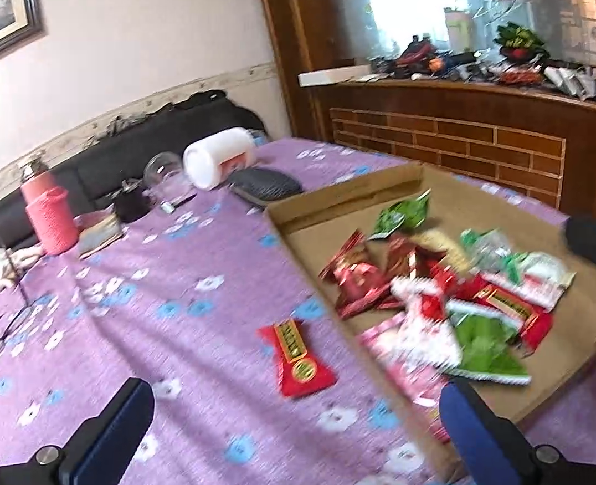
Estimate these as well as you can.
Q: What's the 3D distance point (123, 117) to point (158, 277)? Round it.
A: Best guess: 149 cm.
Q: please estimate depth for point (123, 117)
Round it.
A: Approximately 146 cm.
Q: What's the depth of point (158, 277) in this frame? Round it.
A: Around 35 cm.
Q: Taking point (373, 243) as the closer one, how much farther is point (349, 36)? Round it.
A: 106 cm, approximately.
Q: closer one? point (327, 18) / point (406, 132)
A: Point (406, 132).
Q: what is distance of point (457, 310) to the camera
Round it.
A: Depth: 20 cm.
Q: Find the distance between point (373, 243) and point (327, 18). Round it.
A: roughly 147 cm
